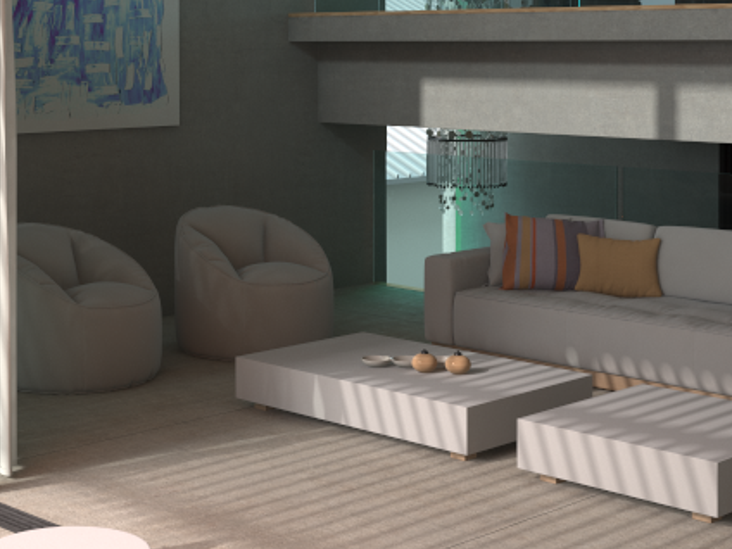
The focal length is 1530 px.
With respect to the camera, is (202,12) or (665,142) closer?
(202,12)

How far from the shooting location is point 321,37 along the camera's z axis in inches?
403

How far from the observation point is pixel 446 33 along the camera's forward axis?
9501 millimetres

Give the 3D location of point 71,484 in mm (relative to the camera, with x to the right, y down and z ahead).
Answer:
(-1183, 834, 6236)

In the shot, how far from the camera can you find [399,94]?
1022 centimetres

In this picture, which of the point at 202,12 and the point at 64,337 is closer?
the point at 64,337

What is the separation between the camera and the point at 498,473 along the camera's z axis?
6459mm

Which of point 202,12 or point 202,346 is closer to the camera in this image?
point 202,346

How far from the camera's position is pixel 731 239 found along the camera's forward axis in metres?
8.18

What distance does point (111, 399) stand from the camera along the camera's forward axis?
7665 mm

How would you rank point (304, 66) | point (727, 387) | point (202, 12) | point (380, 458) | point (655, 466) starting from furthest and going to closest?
point (304, 66) > point (202, 12) > point (727, 387) > point (380, 458) > point (655, 466)

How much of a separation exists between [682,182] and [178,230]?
3.08m

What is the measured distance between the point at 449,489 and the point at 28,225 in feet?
10.3

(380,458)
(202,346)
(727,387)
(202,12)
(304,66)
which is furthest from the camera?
(304,66)

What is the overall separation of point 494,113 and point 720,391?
286 centimetres

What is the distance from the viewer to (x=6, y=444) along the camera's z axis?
6.27 m

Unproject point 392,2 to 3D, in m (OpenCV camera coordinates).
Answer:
(0.18, -1.80, 10.05)

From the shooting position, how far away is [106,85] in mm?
9330

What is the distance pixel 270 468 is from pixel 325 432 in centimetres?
63

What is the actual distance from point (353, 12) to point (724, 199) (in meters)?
2.67

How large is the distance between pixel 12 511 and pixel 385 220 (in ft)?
18.4

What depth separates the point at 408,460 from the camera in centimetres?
665

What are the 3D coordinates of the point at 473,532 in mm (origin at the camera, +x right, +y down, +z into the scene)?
(384, 917, 5715)
